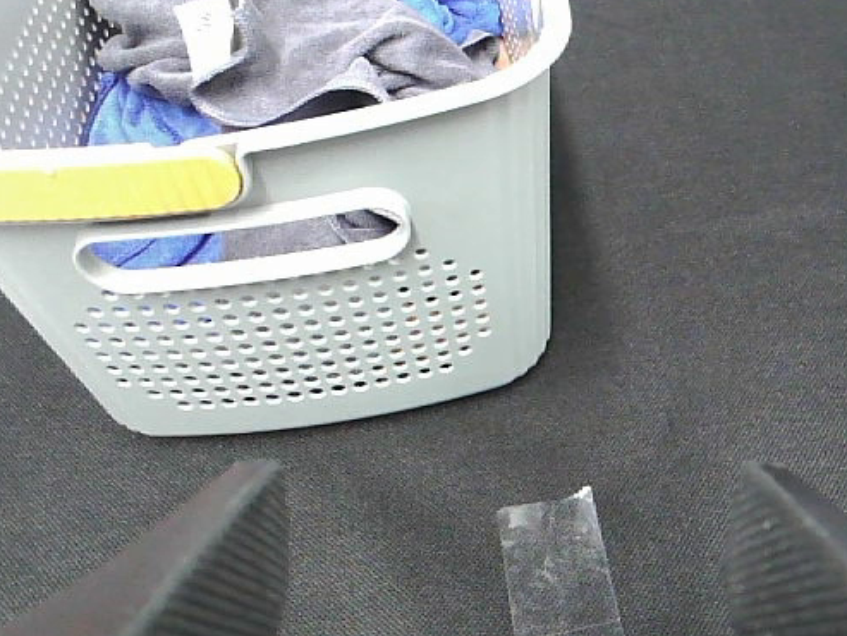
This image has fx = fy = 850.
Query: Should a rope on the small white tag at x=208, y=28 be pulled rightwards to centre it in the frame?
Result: yes
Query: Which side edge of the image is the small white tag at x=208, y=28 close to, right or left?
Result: left
